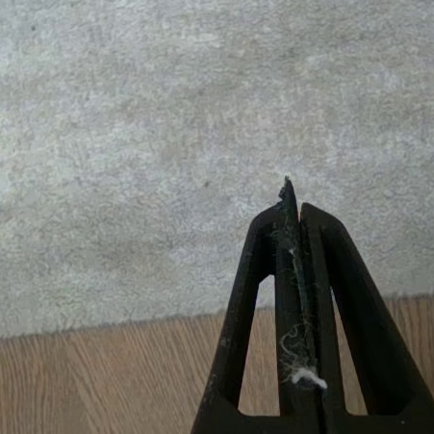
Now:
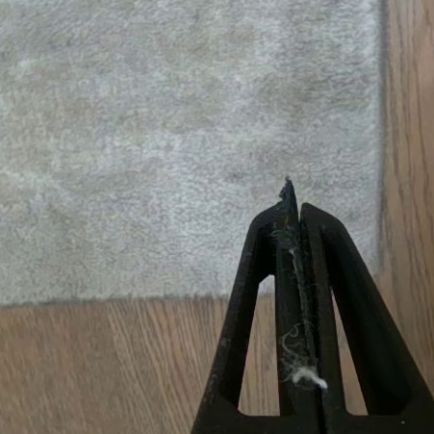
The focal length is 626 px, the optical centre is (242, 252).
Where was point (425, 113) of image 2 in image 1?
out of view
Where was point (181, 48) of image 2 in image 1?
out of view
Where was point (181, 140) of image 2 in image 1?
out of view
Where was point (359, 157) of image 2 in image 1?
out of view
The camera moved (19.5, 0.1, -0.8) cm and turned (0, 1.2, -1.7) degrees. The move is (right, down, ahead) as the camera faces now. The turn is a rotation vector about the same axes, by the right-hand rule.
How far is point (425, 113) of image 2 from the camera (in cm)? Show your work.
Match in image 1: out of view, so can't triangulate
Depth ~ 44.7 cm
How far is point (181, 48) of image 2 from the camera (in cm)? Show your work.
Match in image 1: out of view, so can't triangulate
Depth ~ 42.2 cm
